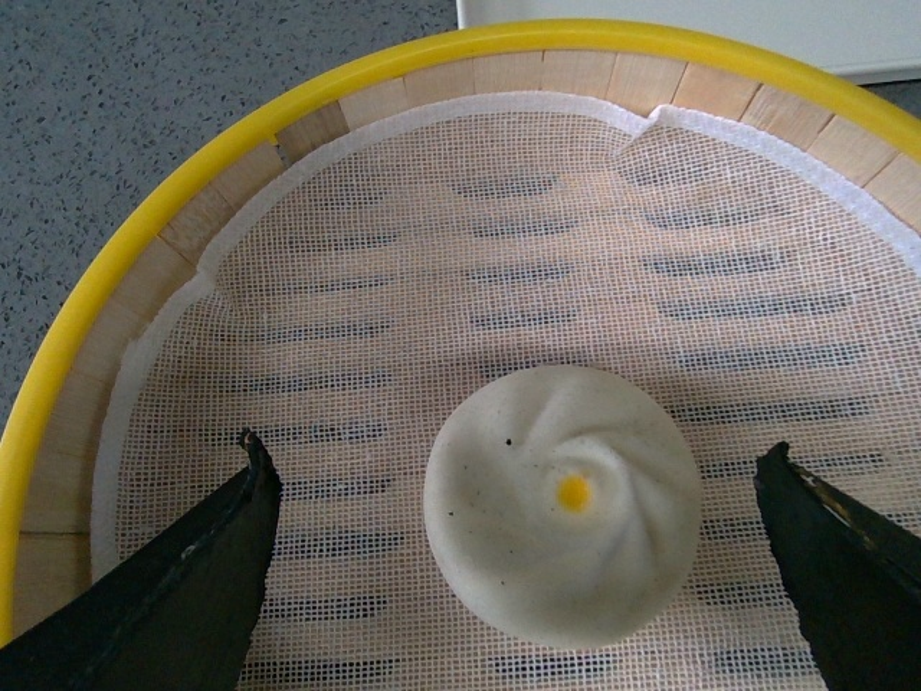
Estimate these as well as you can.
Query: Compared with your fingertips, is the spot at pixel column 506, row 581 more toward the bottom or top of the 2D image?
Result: Bottom.
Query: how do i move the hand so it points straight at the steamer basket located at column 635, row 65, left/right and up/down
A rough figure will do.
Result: Right 35 mm; up 60 mm.
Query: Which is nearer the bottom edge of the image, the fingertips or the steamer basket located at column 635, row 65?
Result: The fingertips.
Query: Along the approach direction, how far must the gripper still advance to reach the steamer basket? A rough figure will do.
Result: Roughly 83 mm.
